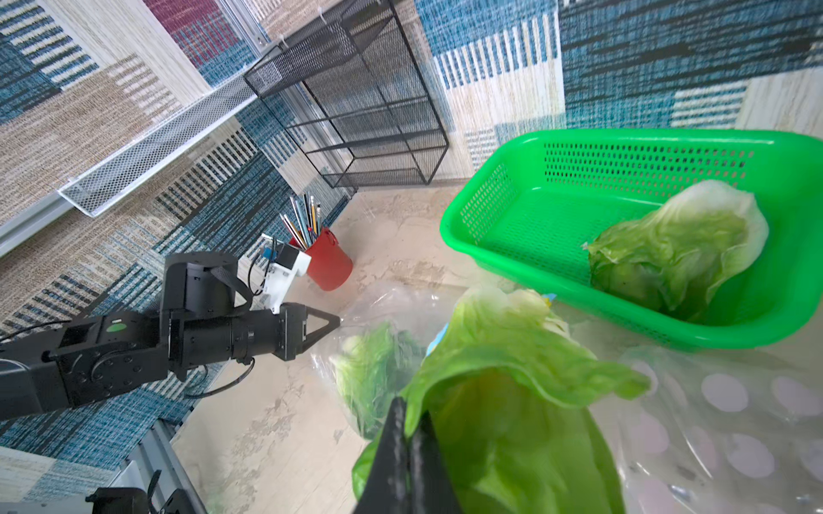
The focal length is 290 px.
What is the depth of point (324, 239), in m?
0.596
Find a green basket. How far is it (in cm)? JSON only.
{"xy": [558, 184], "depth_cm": 52.7}
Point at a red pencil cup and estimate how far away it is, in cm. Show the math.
Pixel: (330, 266)
Edges: (312, 245), (345, 281)
Apparent span = sqrt((345 - 312)**2 + (281 - 245)**2) = 49 px
True span ~ 11.0 cm
Distance = focal length * true span / apparent span = 290 * 11.0 / 49 = 65.1 cm
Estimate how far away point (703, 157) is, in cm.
36.2
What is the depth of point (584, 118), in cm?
49.3
